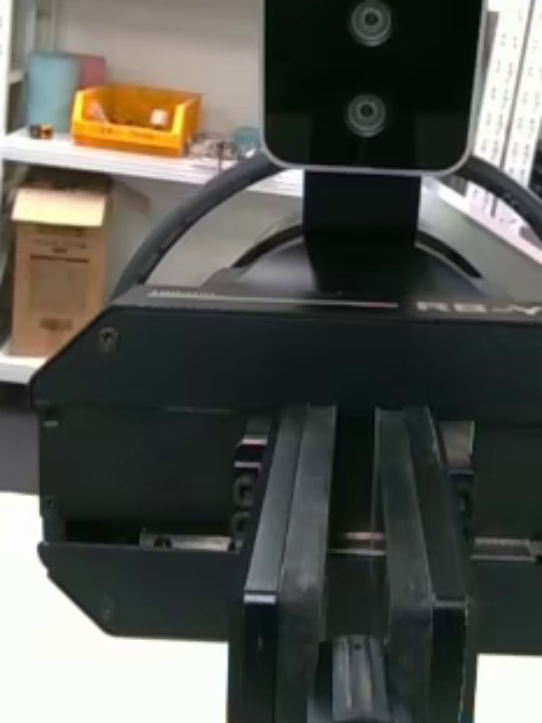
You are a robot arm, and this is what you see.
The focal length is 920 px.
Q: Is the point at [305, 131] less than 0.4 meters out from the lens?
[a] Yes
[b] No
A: [a] Yes
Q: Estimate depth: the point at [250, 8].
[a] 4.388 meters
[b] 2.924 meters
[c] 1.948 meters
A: [b] 2.924 meters
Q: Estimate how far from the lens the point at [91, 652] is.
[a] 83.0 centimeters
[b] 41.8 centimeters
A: [a] 83.0 centimeters
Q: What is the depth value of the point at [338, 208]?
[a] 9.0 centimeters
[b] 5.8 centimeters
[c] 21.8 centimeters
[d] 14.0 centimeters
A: [c] 21.8 centimeters
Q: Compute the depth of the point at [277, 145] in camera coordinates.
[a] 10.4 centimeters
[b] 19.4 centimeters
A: [b] 19.4 centimeters
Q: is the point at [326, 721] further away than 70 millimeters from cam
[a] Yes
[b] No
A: [a] Yes
